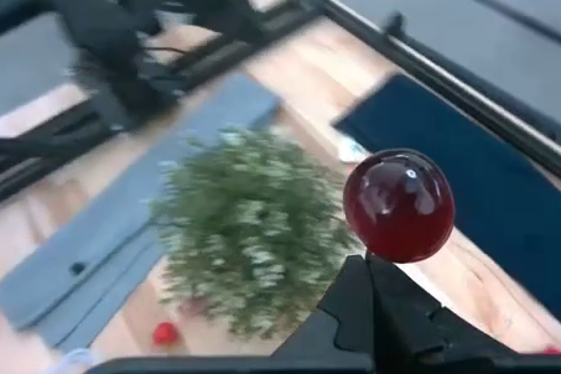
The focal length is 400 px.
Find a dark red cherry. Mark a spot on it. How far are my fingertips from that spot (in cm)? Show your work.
Where the fingertips would meet: pixel (365, 271), depth ≈ 10.9 cm
Dark red cherry: pixel (396, 206), depth ≈ 9.5 cm
Ahead = object depth - fingertip depth = 9.5 - 10.9 = -1.4 cm
Right of the fingertips ≈ 0.6 cm
Down from the fingertips ≈ -1.8 cm
Straight-line distance = sqrt(ahead^2 + right^2 + down^2) = sqrt((-1.4)^2 + 0.6^2 + (-1.8)^2) = 2.4 cm
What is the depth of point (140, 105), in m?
0.626
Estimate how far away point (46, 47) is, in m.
0.811
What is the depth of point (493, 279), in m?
0.464
